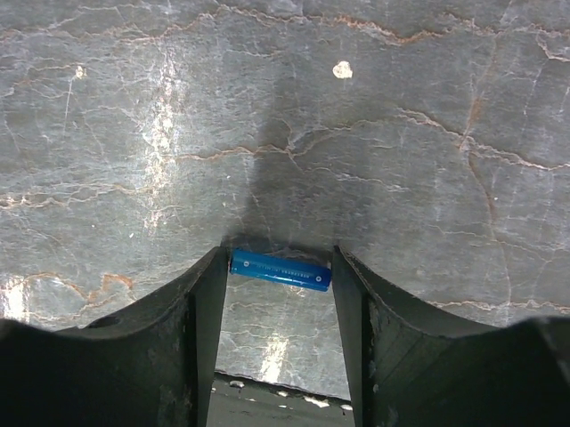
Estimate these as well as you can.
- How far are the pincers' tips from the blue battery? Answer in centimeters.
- Approximately 0.6 cm.
